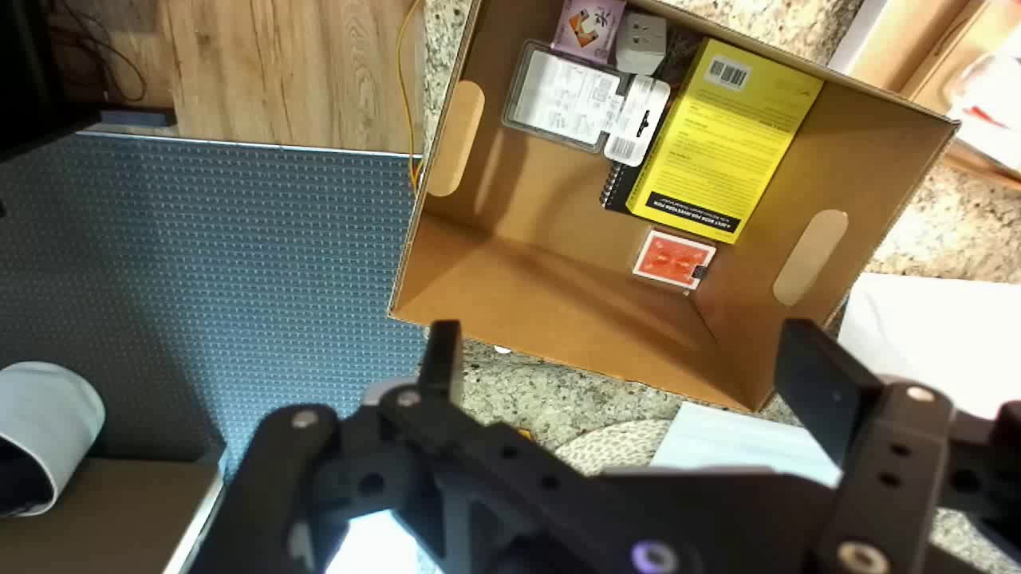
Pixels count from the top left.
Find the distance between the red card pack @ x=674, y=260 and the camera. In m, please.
0.770 m
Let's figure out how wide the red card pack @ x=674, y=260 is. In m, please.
0.064 m
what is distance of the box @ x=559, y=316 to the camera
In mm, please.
633 mm
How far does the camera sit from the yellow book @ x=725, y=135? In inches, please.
26.3 in
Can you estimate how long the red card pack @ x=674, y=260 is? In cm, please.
9.3 cm
